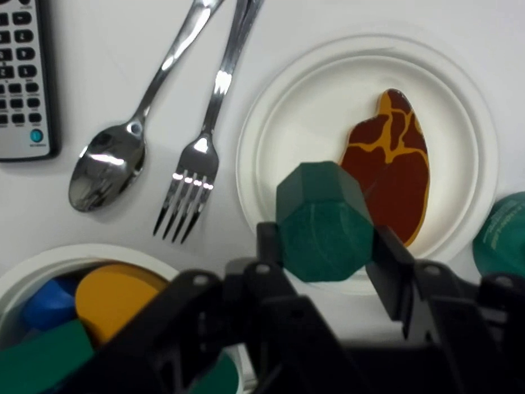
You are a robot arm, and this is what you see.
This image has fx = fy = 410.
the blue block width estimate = 3 centimetres
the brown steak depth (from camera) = 24 centimetres
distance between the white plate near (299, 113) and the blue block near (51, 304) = 18 centimetres
